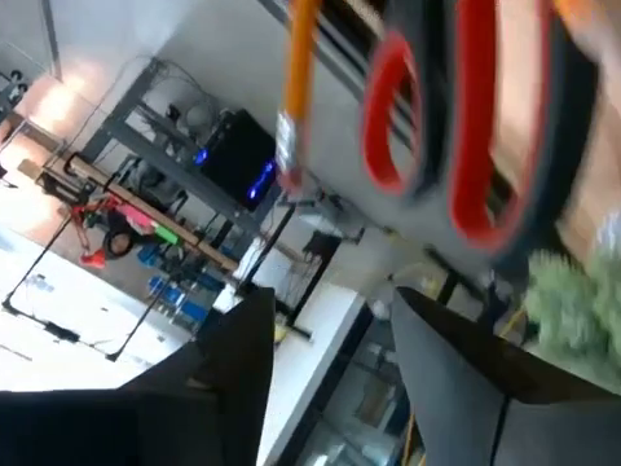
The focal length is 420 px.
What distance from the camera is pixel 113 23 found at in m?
2.563

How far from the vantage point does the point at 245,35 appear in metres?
1.927

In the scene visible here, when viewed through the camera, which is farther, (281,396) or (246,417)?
(281,396)

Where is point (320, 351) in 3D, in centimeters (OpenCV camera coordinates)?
(7.9, 98.3, 347.2)

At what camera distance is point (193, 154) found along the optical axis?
8.955 feet

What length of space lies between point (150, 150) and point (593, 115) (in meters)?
2.747

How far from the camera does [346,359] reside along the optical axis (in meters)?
3.572

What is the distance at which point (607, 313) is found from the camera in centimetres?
21.3

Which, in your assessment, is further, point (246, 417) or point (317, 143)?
point (317, 143)

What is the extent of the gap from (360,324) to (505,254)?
11.643 feet

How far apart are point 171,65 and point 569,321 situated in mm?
2864

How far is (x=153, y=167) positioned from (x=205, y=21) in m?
1.040

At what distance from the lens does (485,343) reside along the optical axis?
0.240 feet

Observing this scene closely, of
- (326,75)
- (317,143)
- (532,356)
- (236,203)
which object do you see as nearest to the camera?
(532,356)

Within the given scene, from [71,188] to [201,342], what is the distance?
329.5 cm

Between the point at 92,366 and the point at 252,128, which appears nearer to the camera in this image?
the point at 252,128

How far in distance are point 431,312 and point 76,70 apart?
4.180 m

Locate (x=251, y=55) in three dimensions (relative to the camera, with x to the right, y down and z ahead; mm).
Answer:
(-289, -870, 2049)

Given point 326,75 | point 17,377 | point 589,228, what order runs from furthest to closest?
point 17,377
point 326,75
point 589,228

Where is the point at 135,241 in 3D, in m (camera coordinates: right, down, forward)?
(-1.298, 0.063, 3.076)

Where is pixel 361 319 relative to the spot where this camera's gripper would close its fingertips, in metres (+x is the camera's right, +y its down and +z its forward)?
(0.424, 0.711, 3.455)

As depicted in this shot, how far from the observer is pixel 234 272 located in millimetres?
3131

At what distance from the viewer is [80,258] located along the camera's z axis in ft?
10.412

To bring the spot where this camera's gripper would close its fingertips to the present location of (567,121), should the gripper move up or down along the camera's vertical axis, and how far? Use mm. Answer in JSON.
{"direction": "up", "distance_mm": 49}

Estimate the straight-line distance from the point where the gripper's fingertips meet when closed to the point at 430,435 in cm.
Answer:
3.7

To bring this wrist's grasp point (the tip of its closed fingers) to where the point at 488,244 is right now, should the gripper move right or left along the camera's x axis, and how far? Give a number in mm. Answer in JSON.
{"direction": "right", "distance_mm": 50}

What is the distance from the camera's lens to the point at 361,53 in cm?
28.2
